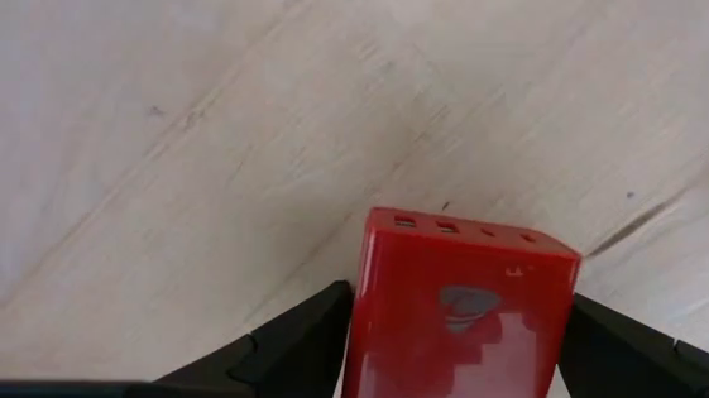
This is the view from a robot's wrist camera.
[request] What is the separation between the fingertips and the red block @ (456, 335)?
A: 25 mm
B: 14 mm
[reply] A
